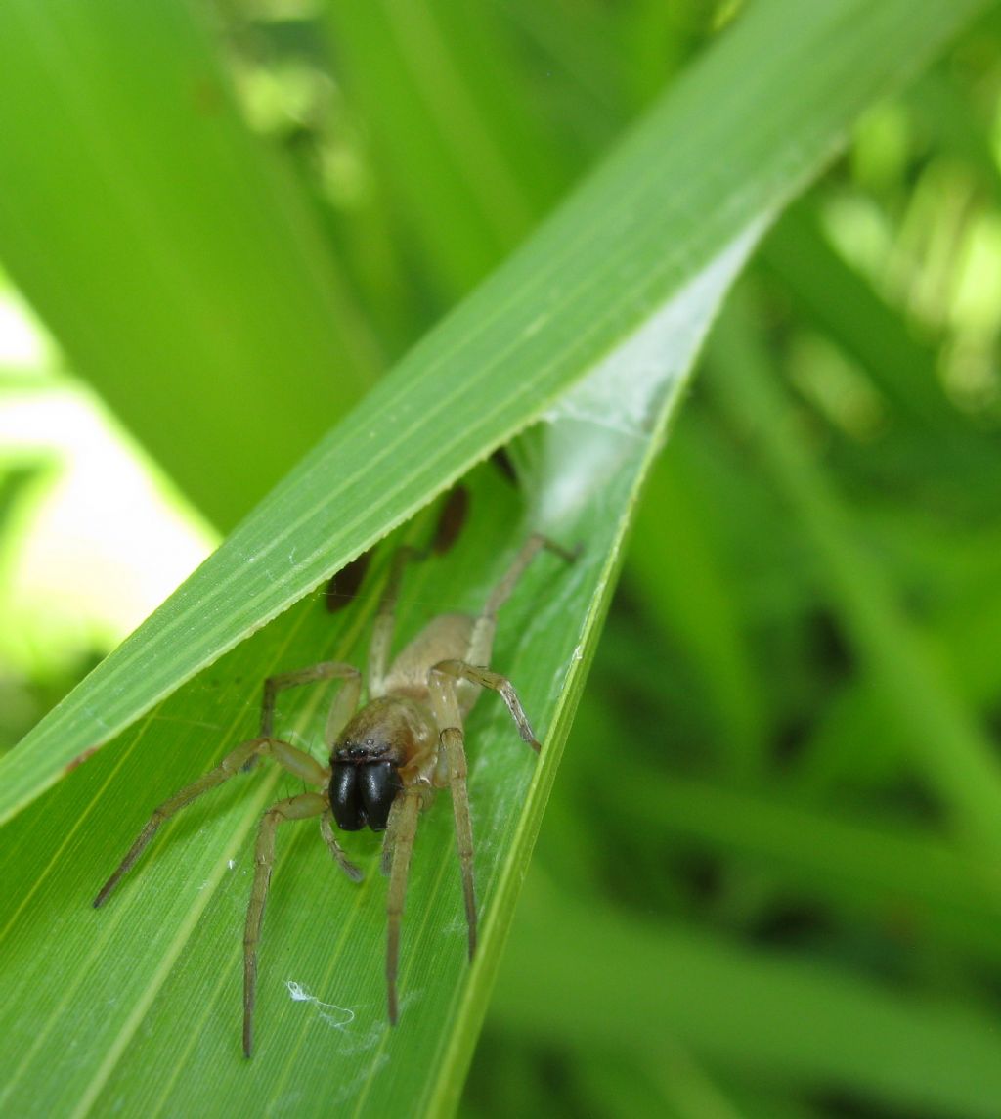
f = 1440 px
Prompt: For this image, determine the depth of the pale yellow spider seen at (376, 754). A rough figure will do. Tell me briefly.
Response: The distance between the lens and the pale yellow spider seen at (376, 754) is 6 centimeters.

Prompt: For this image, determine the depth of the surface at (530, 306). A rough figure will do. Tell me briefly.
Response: The distance between the lens and the surface at (530, 306) is 5 centimeters.

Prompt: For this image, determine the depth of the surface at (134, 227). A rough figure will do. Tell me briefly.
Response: The distance between the lens and the surface at (134, 227) is 6 centimeters.

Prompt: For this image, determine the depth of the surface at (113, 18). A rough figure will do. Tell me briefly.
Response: The distance between the lens and the surface at (113, 18) is 6 centimeters.

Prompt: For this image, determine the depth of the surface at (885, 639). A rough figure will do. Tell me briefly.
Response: The distance between the lens and the surface at (885, 639) is 7 centimeters.

